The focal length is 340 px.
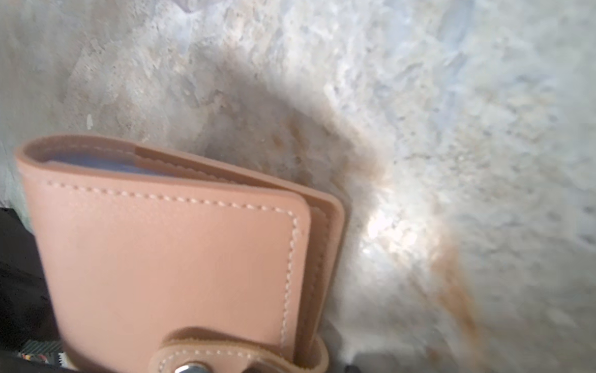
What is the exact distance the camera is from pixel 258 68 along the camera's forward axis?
97 millimetres

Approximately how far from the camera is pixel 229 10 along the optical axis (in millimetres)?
100

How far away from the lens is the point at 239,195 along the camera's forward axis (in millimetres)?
74

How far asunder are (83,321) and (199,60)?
8.1cm

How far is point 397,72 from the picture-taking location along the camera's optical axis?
0.240 feet

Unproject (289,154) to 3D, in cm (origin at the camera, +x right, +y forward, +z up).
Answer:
(-0.2, 9.6, 0.8)

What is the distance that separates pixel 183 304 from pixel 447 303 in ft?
0.206

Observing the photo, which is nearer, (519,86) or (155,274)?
(519,86)

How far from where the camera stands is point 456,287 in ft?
0.242

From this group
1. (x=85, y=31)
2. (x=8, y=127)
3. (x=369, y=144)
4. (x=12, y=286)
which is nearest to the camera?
(x=369, y=144)

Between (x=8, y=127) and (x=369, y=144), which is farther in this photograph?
(x=8, y=127)

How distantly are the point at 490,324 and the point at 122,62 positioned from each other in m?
0.155

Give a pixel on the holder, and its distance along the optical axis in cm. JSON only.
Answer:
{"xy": [168, 265], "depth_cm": 8.2}

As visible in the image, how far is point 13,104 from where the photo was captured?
259 millimetres

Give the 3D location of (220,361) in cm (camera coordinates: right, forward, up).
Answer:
(-2.0, 8.8, -4.2)

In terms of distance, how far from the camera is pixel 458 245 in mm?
72

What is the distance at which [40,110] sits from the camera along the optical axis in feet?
0.727

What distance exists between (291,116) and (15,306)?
0.131 metres
